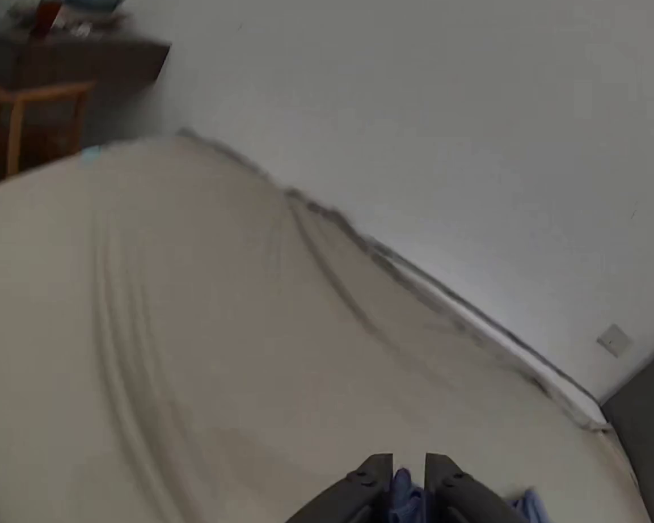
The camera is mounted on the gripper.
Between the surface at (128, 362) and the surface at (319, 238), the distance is 0.58 meters.
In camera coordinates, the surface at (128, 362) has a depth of 0.34 meters.
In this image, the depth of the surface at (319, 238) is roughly 0.84 meters.
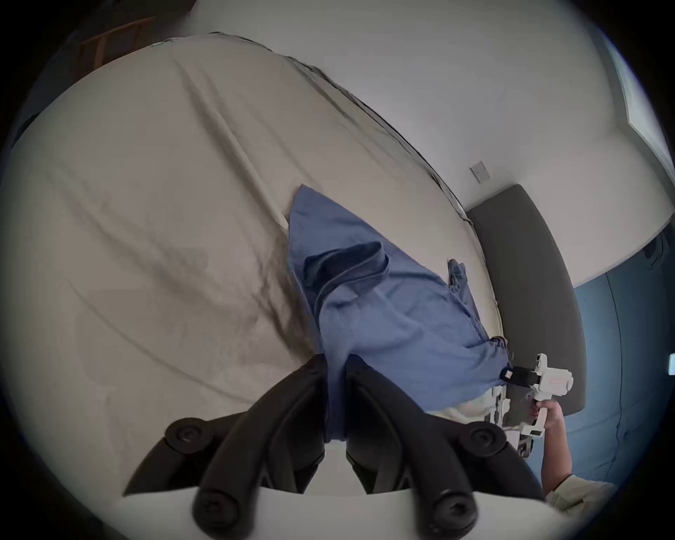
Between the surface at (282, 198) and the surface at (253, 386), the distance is 0.23 meters.
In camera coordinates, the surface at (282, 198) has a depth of 0.26 meters.
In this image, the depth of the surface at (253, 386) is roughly 0.16 meters.
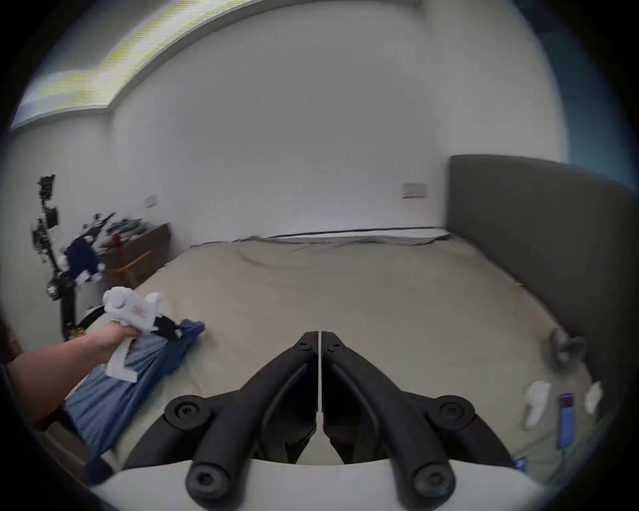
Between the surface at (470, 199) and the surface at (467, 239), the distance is 0.23 meters.
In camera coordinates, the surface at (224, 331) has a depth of 0.51 meters.
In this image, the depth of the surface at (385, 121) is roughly 0.91 meters.
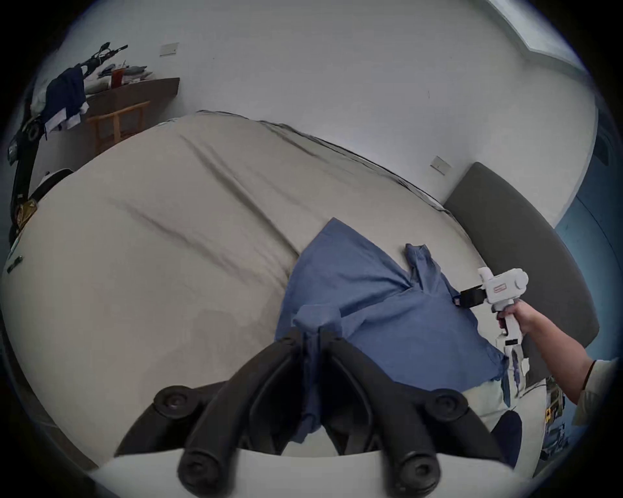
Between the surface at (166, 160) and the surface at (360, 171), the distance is 0.83 meters.
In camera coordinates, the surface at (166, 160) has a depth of 0.38 meters.
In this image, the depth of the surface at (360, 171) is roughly 0.86 meters.
